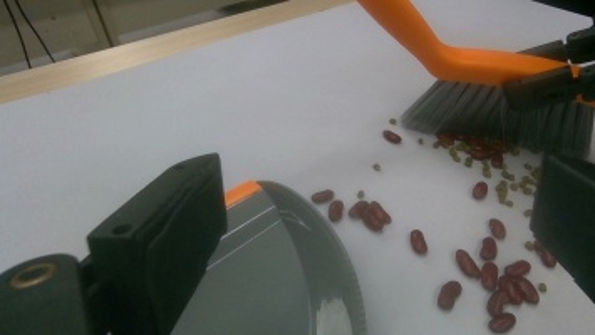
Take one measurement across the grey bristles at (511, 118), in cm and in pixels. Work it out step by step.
Physical size ≈ 13.5 cm
Edge pixels: (415, 102), (590, 132)
Size in pixels = √((590 − 415)² + (132 − 102)²) = 178 px
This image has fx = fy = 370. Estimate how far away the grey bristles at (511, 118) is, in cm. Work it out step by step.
Distance = focal length × physical size / size in pixels = 370 × 13.5 / 178 = 28.1 cm
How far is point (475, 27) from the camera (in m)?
0.47
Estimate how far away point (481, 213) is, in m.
0.23
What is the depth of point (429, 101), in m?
0.31
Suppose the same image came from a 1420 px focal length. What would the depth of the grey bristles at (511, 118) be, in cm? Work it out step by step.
Distance = focal length × physical size / size in pixels = 1420 × 13.5 / 178 = 107.7 cm
